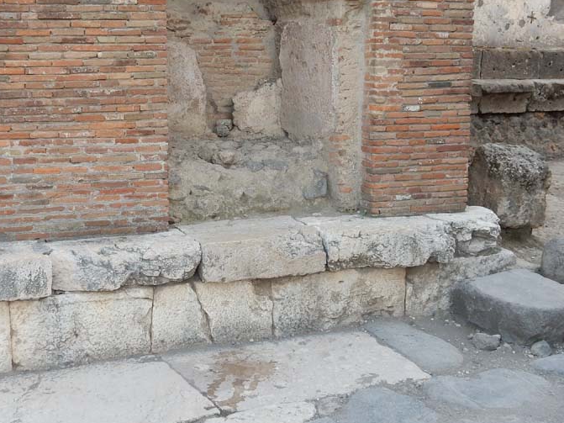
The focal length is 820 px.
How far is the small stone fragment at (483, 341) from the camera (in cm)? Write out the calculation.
Endpoints: (470, 338), (500, 343)
Real span ≈ 18.1 cm
Span in pixels = √((500 - 470)² + (343 - 338)²) = 30 px
Depth = focal length · real span / span in pixels = 820 · 18.1 / 30 = 494.7 cm
